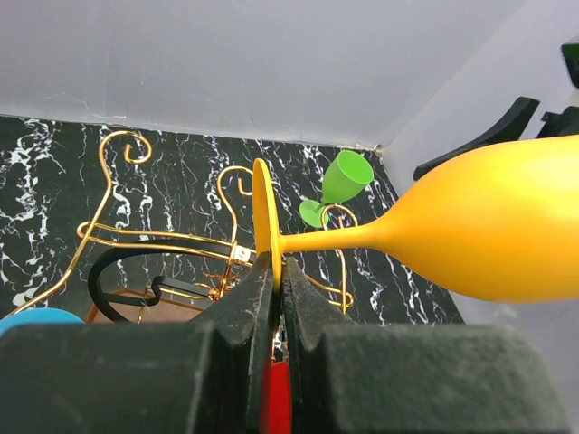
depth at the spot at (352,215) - 81.0 cm
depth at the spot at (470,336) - 3.3 cm
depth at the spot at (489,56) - 82.0 cm
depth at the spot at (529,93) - 74.3 cm
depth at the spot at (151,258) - 58.2 cm
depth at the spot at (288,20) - 65.4 cm
